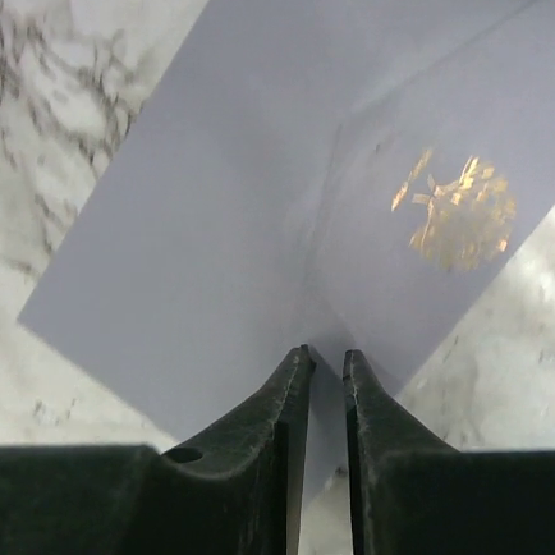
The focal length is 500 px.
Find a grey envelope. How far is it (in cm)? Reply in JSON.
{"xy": [319, 189], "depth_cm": 14.5}
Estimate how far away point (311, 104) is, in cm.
14.2
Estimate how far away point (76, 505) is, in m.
0.032
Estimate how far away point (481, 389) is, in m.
0.150
